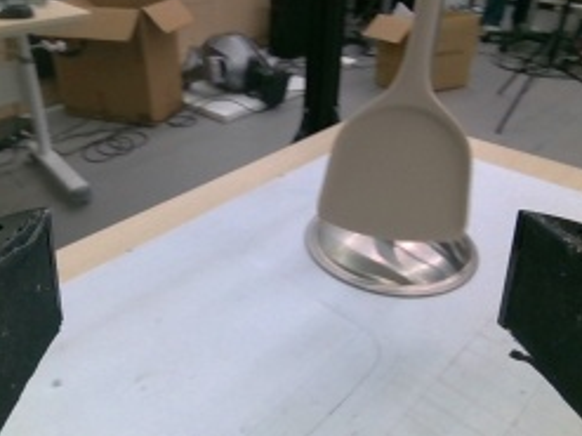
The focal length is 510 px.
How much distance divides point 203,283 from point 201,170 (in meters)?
1.544

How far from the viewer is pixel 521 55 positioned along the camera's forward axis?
3488 mm

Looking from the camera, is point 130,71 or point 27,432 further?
point 130,71

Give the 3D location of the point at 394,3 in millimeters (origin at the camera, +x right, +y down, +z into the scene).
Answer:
(673, -1419, 3437)

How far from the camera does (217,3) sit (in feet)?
9.577

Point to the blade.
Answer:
(397,173)

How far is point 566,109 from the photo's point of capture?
2647mm

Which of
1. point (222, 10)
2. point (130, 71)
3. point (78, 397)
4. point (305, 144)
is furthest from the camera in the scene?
point (222, 10)

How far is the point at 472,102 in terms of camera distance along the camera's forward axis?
8.943 ft

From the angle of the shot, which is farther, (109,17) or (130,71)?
(130,71)

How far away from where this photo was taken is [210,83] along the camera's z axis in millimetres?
2536

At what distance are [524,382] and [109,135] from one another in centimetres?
208.8

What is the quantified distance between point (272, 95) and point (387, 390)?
2222 mm

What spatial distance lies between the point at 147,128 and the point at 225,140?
0.377 m

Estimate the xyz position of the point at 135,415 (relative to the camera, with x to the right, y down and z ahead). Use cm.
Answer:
(-9.5, 12.0, 30.2)

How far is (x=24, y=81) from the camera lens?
1.672 m

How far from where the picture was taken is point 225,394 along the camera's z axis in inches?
12.66

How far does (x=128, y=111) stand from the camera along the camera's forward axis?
2250 mm
